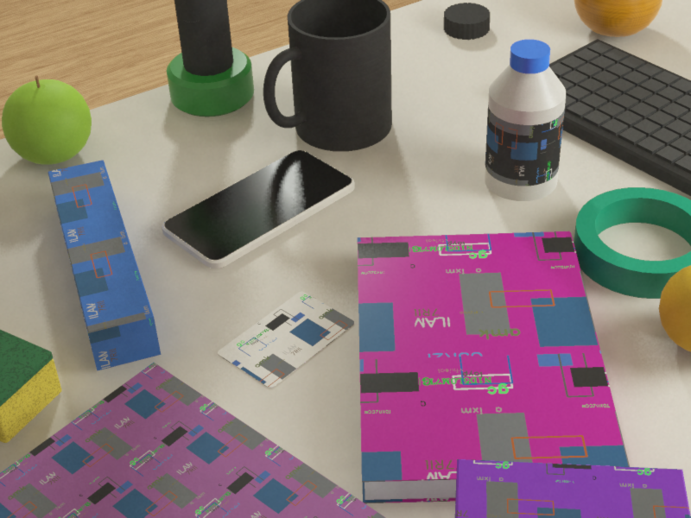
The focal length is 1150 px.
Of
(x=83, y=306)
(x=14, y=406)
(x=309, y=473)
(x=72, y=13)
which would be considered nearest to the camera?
(x=309, y=473)

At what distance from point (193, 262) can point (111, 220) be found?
6.9cm

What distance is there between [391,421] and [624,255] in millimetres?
230

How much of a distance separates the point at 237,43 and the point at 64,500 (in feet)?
6.966

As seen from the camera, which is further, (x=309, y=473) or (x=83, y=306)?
(x=83, y=306)

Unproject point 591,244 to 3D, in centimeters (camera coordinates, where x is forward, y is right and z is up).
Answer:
(84.2, 17.9, 1.0)

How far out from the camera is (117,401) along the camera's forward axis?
0.721 metres

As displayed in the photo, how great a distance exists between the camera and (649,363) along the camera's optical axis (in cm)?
77.9

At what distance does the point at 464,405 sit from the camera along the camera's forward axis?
727 mm

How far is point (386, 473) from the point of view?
0.687m

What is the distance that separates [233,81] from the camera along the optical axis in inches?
40.36

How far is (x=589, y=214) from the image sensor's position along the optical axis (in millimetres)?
870

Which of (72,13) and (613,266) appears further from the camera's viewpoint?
(72,13)

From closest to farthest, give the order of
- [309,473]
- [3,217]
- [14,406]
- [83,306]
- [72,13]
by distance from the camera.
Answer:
[309,473] → [14,406] → [83,306] → [3,217] → [72,13]

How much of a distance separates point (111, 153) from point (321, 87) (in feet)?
0.641

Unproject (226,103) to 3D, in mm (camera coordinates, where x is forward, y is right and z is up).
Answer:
(1032, -106, 139)

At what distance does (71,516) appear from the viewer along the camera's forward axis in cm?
65.3

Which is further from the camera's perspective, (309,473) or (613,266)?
(613,266)

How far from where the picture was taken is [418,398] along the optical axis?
733 millimetres

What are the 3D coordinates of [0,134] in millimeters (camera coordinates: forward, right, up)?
(2419, -723, 262)

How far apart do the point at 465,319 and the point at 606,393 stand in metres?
0.111

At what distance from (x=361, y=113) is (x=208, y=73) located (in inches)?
6.03

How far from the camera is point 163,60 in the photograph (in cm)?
263.8
